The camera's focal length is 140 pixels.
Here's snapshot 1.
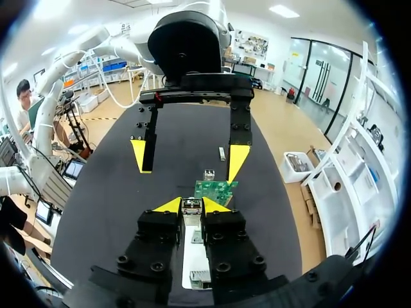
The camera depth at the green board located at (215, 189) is 8 inches.
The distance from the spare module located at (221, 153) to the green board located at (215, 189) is 9 inches.
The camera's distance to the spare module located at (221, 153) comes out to 17 inches.
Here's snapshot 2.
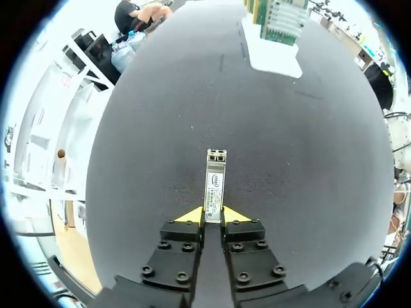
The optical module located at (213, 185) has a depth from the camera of 4 inches.
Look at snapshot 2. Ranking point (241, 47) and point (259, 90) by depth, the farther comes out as point (241, 47).
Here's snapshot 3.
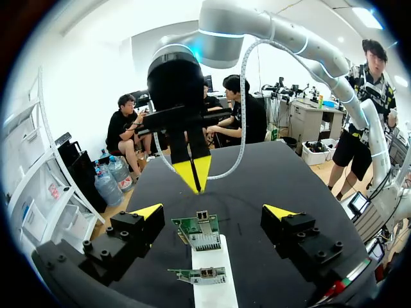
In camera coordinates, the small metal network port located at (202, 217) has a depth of 7 inches.
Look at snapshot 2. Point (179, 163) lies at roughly 5 inches from the camera.
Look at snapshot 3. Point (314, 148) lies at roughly 58 inches from the camera.
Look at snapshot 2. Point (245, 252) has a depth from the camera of 2 inches.
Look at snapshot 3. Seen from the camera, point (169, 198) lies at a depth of 16 inches.
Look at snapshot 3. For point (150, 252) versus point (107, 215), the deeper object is point (107, 215).
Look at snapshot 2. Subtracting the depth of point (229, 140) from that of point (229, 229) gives -2 inches.
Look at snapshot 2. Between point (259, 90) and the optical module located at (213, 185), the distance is 5 inches.
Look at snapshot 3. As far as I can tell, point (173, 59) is 4 inches from the camera.
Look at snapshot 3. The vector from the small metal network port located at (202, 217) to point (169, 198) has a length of 10 inches.
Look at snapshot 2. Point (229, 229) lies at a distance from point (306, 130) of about 5 inches.
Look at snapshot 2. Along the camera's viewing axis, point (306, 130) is 5 inches out.
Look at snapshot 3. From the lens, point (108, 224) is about 40 inches away.
